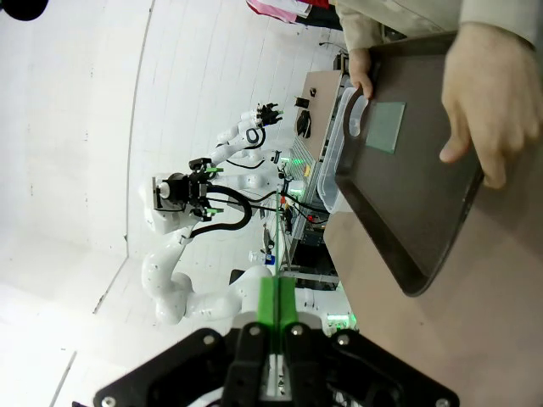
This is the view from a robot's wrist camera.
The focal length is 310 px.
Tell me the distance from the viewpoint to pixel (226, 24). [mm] The depth is 2673 mm.
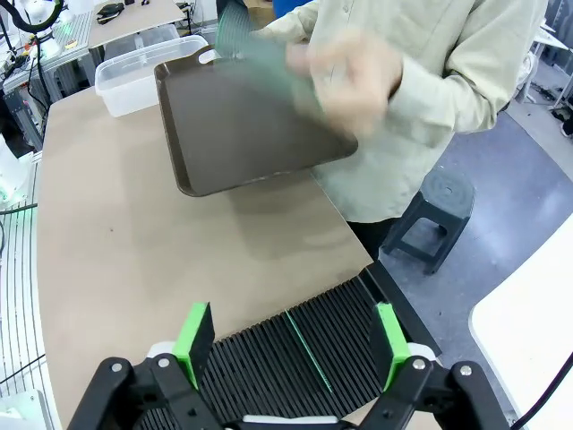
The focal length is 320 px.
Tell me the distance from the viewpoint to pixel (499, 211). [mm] The depth is 1764 mm.
